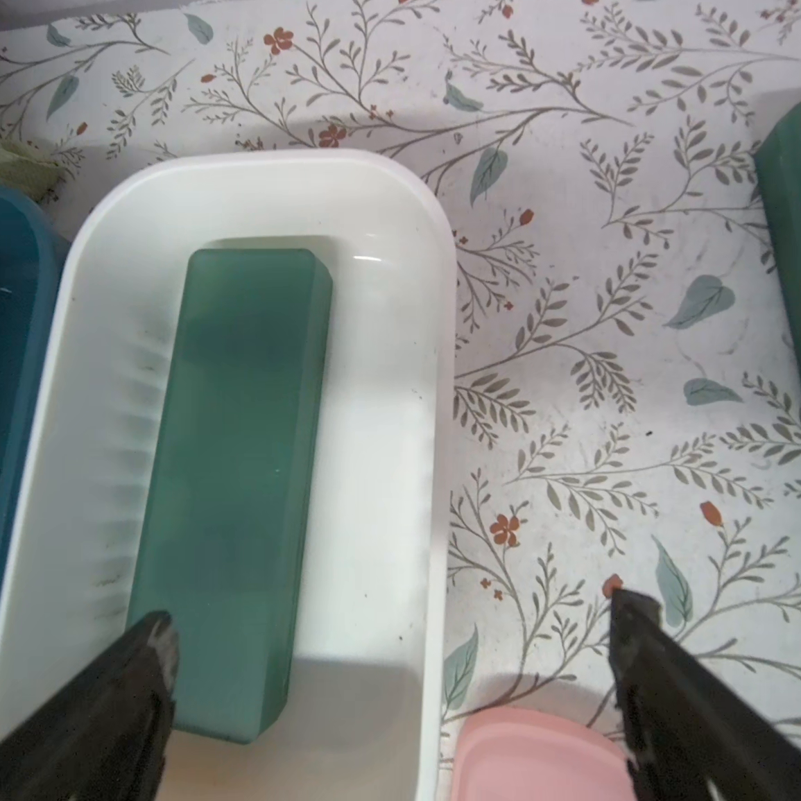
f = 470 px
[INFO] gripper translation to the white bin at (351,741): 2.0 centimetres left, 13.5 centimetres down, 5.2 centimetres forward
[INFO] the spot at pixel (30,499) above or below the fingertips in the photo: above
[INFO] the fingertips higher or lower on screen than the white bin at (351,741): higher
